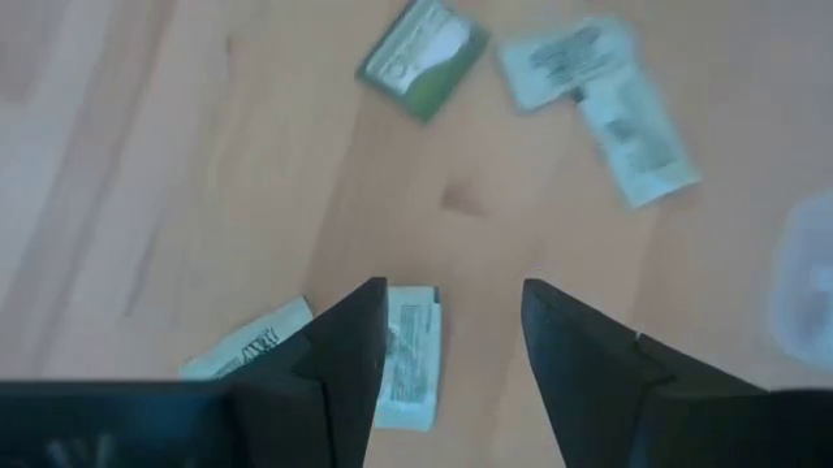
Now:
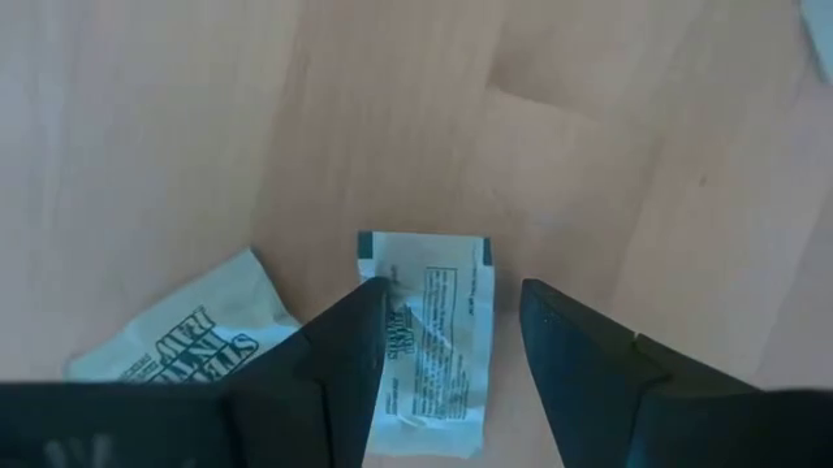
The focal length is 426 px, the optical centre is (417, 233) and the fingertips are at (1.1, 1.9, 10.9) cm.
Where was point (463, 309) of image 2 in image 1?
[423, 330]
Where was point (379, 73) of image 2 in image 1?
[382, 196]
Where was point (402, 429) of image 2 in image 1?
[384, 410]
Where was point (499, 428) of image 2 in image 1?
[445, 410]
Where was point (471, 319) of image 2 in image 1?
[428, 336]
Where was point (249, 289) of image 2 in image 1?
[300, 319]
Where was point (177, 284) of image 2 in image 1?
[258, 315]
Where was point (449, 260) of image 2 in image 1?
[414, 301]
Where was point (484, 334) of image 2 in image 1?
[436, 346]
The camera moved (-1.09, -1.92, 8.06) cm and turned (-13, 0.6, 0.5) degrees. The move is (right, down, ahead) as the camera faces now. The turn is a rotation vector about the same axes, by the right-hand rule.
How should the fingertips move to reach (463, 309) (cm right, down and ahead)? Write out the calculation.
Match in image 1: (423, 330)
Lens distortion: small
Without the rotation = (423, 330) rotated by (13, -0.6, -0.5) degrees = (419, 232)
Parallax in y = 232 - 309 = -77 px
Pixels from centre = 232 - 233 = -1 px
Depth = (focal length * move down - pixels from centre * move ahead) / parallax = (426 * (-1.92) - (-1) * 8.06) / (-77) = (-817.92 - (-8.06)) / (-77) = -809.86 / (-77) = 10.5 cm
Right of the camera = (x - centre x) * depth / focal length = (463 - 417) * 10.5 / 426 = 1.1 cm
Down from the camera = (y - centre y) * depth / focal length = (309 - 233) * 10.5 / 426 = 1.9 cm
Offset = (right, down, depth) - fingertips = (1.1, 1.9, 10.5) - (1.1, 1.9, 10.9) = (0.0, 0.0, -0.4) cm
Between the fingers? yes
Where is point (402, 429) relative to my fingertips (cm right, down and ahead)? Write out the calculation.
Match in image 1: (384, 410)
Lens distortion: small
Without the rotation = (384, 410) rotated by (13, -0.6, -0.5) degrees = (383, 305)
Parallax in y = 305 - 429 = -124 px
Pixels from centre = 305 - 233 = 72 px
Depth = (focal length * move down - pixels from centre * move ahead) / parallax = (426 * (-1.92) - 72 * 8.06) / (-124) = (-817.92 - 580.32) / (-124) = -1398.24 / (-124) = 11.3 cm
Right of the camera = (x - centre x) * depth / focal length = (402 - 417) * 11.3 / 426 = -0.4 cm
Down from the camera = (y - centre y) * depth / focal length = (429 - 233) * 11.3 / 426 = 5.2 cm
Offset = (right, down, depth) - fingertips = (-0.4, 5.2, 11.3) - (1.1, 1.9, 10.9) = (-1.5, 3.3, 0.4) cm
Between the fingers? no
